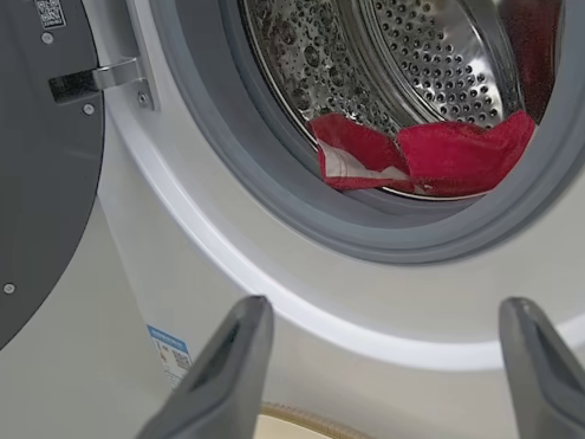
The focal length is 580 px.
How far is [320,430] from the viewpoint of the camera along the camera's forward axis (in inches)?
18.30

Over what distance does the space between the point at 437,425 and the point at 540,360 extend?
34.9 centimetres

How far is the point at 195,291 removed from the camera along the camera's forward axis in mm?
525

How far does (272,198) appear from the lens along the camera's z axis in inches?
17.30

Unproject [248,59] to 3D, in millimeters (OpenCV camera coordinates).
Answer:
(-33, -125, 494)

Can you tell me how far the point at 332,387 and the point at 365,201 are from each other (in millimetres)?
153

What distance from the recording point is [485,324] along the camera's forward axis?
363 mm

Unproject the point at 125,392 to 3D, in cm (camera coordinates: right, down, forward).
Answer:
(-20.8, 21.5, 72.8)

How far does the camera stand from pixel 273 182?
43.9 centimetres

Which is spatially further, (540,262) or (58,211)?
(58,211)

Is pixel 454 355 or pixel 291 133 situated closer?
pixel 454 355

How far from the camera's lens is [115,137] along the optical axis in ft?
1.66

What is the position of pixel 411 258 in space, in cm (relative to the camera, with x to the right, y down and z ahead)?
(7.8, 2.5, 37.7)

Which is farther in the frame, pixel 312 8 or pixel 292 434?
pixel 312 8

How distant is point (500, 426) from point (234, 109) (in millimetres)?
304

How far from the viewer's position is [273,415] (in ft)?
1.60

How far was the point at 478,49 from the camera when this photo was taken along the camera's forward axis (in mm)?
680

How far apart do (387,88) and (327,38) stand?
0.10 m

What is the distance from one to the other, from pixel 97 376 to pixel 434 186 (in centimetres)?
54.0

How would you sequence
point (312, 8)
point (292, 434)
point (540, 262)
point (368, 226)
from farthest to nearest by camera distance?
point (312, 8) → point (292, 434) → point (368, 226) → point (540, 262)

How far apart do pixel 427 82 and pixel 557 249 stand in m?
0.46

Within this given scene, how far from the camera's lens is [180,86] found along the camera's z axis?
0.46 m

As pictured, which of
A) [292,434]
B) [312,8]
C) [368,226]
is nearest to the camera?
[368,226]
